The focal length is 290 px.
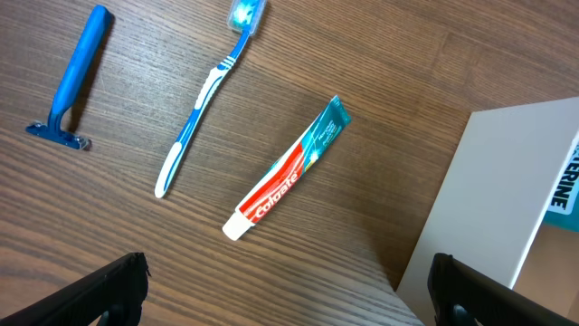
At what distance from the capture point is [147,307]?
25.1 cm

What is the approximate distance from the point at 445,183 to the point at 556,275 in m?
0.16

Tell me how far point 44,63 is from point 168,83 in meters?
0.10

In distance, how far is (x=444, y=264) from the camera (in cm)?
8.7

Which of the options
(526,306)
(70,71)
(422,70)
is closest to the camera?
(526,306)

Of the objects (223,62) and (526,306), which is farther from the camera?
(223,62)

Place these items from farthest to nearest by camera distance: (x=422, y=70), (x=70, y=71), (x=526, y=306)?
(x=422, y=70), (x=70, y=71), (x=526, y=306)

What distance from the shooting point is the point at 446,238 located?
239mm

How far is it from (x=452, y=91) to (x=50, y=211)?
36.2 centimetres

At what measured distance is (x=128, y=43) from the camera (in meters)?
0.23

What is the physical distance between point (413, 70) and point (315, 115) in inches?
3.90

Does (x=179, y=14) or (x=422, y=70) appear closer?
(x=179, y=14)

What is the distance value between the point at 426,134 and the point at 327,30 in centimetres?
12.8

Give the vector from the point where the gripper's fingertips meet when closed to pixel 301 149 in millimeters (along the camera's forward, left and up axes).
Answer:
(141, -10, 45)

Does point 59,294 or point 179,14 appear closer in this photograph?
point 59,294

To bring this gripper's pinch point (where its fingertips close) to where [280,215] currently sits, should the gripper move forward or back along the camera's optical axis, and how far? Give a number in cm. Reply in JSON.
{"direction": "forward", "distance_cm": 16.3}

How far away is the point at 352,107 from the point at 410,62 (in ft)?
0.22

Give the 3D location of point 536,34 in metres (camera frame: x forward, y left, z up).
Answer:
(0.273, -0.232, 0.122)

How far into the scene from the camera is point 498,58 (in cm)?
27.1

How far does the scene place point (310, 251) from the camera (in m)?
0.26

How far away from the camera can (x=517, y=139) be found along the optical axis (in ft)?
0.68

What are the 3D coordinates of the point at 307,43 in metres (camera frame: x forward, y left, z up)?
(0.251, -0.014, 0.103)

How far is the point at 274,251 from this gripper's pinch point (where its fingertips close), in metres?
0.17

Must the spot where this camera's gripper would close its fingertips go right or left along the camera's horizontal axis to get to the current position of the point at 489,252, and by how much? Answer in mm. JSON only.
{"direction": "right", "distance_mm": 133}

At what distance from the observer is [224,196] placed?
251 millimetres

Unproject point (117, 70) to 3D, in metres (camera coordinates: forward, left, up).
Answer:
(0.236, 0.140, 0.076)

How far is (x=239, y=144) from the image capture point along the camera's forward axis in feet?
0.82
